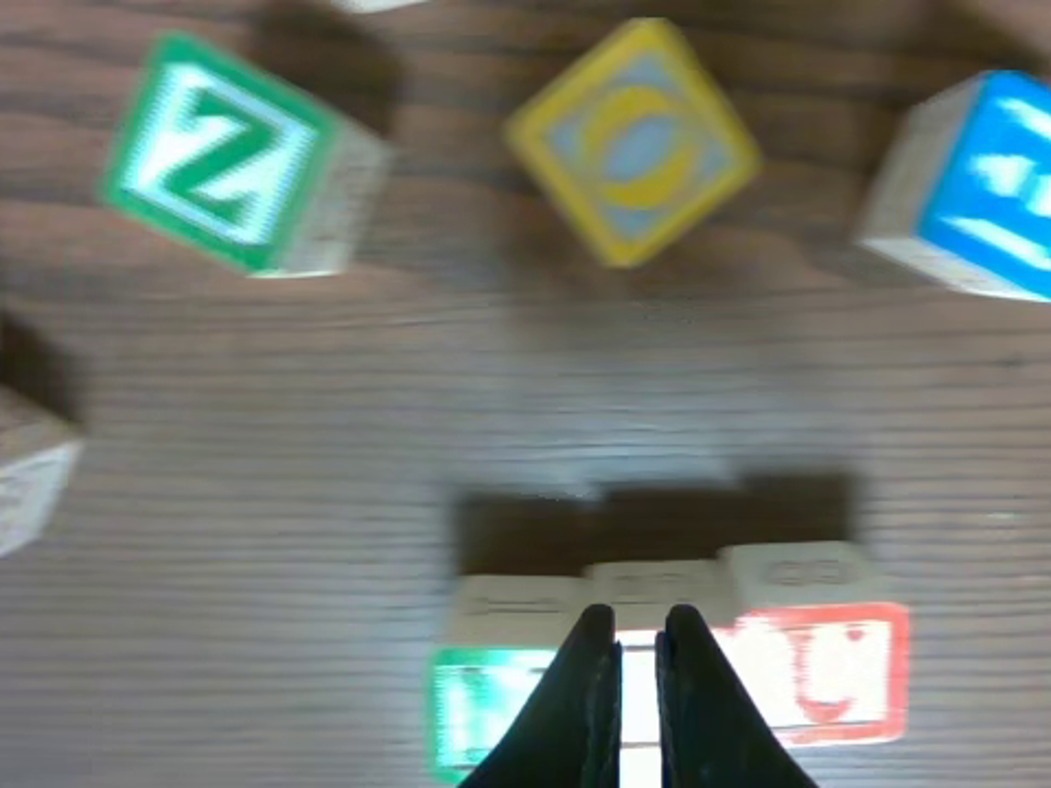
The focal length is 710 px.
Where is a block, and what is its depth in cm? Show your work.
Position in the image: (631, 141)
Edge pixels: (575, 66), (698, 220)
Span in pixels = √((698 − 575)² + (220 − 66)²) = 197 px
Real span ≈ 3.1 cm
Depth = focal length × real span / span in pixels = 710 × 3.1 / 197 = 11.2 cm
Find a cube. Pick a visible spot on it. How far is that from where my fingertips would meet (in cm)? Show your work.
Where the fingertips would meet: pixel (626, 646), depth ≈ 9.5 cm
Cube: pixel (246, 171), depth ≈ 11.5 cm
Forward = object depth − fingertip depth = 11.5 − 9.5 = 2.0 cm
Right of the fingertips ≈ -6.2 cm
Down from the fingertips ≈ -7.0 cm
Straight-line distance = √(forward² + right² + down²) = √(2.0² + (-6.2)² + (-7.0)²) = 9.6 cm
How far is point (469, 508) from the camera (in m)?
0.16
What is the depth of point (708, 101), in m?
0.12
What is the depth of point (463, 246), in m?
0.15
